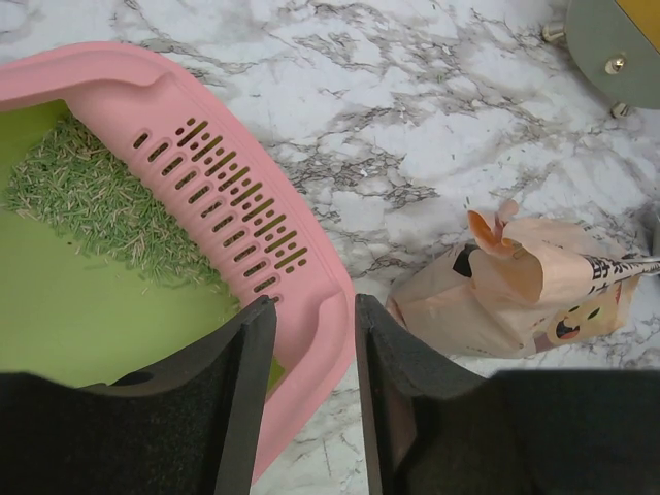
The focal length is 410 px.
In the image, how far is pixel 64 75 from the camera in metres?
0.23

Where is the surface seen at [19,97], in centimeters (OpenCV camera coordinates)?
(-16.8, -8.3, 21.3)

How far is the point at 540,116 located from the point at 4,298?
23.41 inches

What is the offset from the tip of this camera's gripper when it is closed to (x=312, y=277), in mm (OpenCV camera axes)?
(-7, -2, 125)

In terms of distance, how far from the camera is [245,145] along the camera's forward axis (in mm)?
276

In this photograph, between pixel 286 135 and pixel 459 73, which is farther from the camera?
pixel 459 73

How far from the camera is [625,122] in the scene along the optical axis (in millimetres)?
588

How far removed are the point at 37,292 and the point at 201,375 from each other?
282mm

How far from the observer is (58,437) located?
0.04 metres

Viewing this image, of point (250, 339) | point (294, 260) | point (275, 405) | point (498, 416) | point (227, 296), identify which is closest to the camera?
point (498, 416)

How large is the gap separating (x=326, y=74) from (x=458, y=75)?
6.83 inches

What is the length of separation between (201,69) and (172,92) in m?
0.13

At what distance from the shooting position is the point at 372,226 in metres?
0.40

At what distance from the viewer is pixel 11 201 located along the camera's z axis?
0.29 m

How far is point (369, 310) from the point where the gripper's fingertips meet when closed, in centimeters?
3.1

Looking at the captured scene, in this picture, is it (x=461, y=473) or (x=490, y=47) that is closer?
(x=461, y=473)

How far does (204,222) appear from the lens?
26.2cm

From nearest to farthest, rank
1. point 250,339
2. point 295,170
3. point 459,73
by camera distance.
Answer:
point 250,339, point 295,170, point 459,73

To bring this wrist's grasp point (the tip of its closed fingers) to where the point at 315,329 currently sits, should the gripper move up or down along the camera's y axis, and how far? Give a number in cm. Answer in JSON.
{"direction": "down", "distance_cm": 3.1}

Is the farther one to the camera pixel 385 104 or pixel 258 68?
pixel 385 104

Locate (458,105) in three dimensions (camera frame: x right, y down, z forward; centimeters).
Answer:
(14.6, -17.3, 47.3)

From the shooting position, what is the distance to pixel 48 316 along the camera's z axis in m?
0.29

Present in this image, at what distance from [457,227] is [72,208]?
360 millimetres

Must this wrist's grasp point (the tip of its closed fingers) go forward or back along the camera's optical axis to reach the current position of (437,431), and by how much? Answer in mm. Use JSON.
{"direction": "back", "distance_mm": 100}

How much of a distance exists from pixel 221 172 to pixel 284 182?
4.4 cm

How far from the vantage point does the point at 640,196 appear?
573 millimetres

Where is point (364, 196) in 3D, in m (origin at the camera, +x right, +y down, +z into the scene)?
(0.031, -0.057, 0.406)
